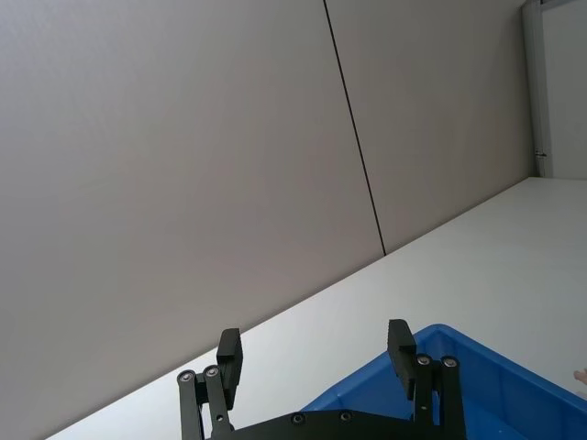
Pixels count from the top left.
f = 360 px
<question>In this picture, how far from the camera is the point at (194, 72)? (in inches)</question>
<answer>18.3 inches.</answer>
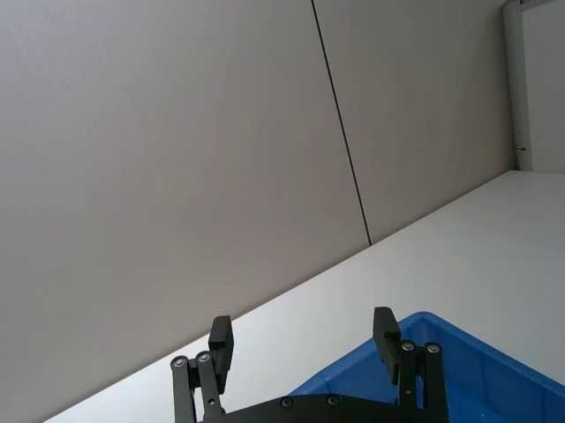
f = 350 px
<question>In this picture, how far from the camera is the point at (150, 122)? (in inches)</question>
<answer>17.8 inches.</answer>
